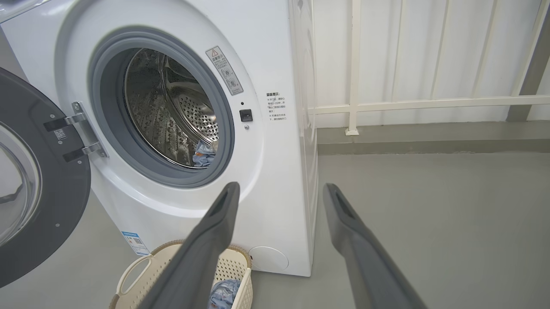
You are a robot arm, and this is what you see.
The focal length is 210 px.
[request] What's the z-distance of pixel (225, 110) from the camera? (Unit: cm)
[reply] 38.8 cm
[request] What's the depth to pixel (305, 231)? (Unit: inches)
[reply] 18.4 in
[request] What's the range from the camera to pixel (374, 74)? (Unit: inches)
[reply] 39.4 in
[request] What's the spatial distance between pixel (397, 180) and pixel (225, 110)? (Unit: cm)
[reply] 78.3 cm
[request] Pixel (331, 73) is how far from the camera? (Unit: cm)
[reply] 102.7 cm
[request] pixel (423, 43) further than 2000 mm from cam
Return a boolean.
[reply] False
